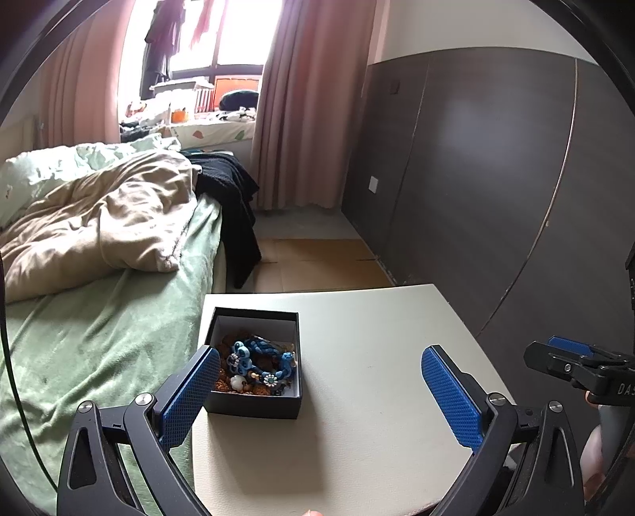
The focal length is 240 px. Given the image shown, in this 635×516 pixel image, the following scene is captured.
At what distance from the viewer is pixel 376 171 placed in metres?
1.308

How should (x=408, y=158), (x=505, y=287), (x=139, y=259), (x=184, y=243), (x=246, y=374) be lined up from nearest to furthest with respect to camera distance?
(x=246, y=374) < (x=139, y=259) < (x=184, y=243) < (x=505, y=287) < (x=408, y=158)

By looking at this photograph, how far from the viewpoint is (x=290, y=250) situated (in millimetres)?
1335

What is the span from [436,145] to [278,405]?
104.1 cm

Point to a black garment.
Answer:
(234,191)

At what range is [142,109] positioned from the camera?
145.4 centimetres

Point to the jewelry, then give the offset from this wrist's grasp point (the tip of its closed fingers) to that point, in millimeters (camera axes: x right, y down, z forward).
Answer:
[258,365], offset (-69, 67, 128)

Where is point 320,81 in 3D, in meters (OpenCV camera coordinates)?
(0.007, -1.199, 1.156)

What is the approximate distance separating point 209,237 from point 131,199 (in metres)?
0.234

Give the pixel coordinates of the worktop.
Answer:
[377, 357]

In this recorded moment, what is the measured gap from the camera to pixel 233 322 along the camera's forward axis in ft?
0.952

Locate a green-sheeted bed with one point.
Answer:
[99, 337]

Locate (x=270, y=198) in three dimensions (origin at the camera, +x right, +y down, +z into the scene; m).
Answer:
(-0.327, -0.521, 1.557)

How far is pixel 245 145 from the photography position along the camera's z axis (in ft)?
4.573

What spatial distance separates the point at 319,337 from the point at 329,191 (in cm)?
147.9

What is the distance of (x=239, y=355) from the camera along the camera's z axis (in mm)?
248

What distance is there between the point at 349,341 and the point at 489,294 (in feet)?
1.955

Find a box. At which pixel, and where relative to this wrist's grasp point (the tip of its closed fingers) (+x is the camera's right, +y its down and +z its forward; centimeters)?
(254, 405), offset (-6.2, 9.0, 7.6)

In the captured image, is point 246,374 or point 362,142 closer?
point 246,374

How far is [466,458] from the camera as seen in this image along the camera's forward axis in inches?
7.71

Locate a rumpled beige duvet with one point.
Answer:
(99, 226)

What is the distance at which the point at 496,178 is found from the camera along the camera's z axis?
22.82 inches

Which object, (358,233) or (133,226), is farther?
(358,233)
